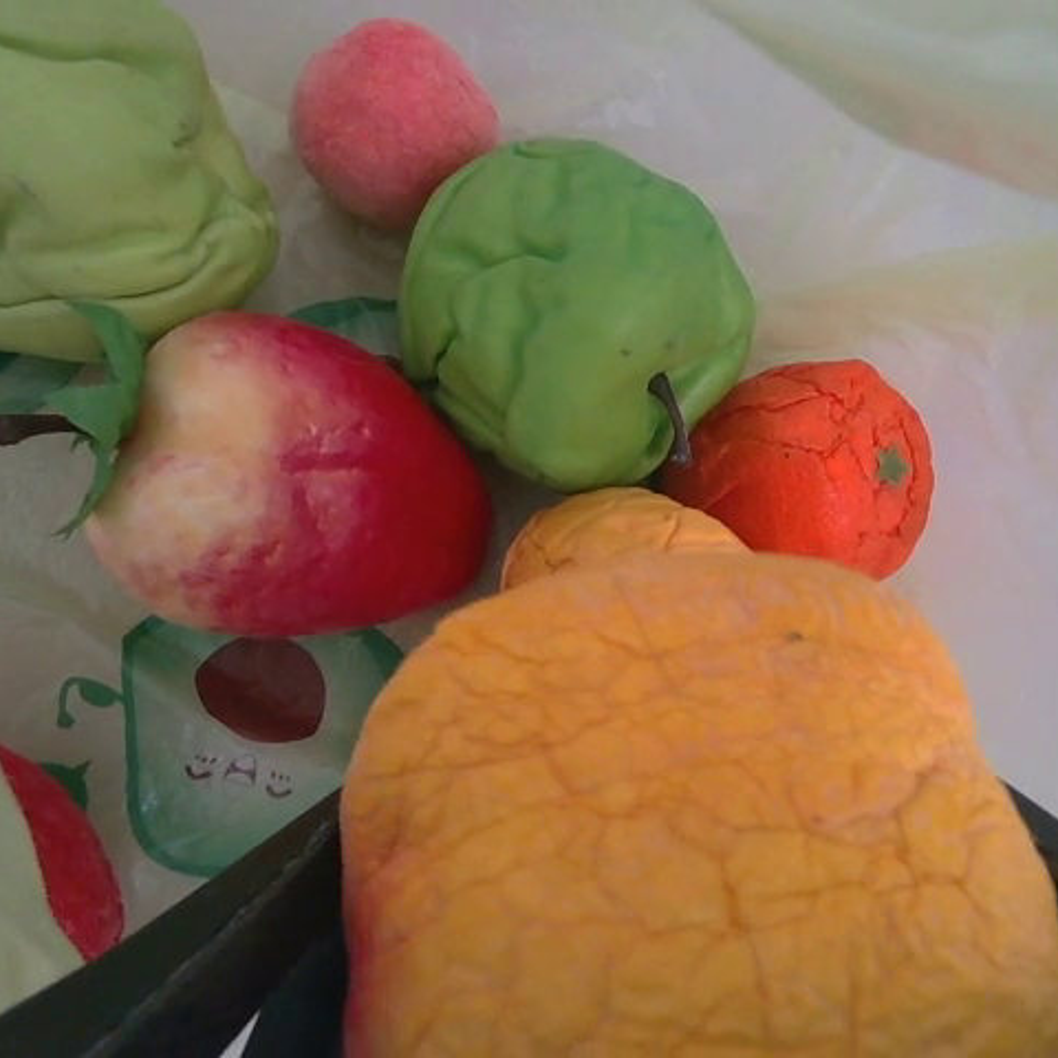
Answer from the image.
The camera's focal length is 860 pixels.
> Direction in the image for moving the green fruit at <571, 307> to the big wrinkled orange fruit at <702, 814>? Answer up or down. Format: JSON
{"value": "down"}
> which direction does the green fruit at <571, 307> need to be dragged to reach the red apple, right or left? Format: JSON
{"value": "left"}
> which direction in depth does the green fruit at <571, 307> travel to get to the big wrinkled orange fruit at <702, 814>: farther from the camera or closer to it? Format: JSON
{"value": "closer"}
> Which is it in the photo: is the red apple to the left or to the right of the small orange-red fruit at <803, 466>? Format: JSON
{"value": "left"}
